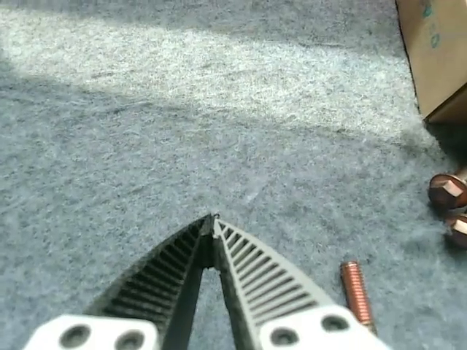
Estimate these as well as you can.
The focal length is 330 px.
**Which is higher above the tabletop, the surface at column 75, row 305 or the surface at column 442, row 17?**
the surface at column 442, row 17

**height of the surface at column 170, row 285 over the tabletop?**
6.4 cm

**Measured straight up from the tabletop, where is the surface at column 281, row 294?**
7.0 cm

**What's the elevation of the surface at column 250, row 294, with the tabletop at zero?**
6.8 cm

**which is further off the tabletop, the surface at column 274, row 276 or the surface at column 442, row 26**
the surface at column 274, row 276

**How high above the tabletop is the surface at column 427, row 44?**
2.0 cm

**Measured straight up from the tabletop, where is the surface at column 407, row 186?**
0.0 cm

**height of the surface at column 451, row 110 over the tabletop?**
1.6 cm

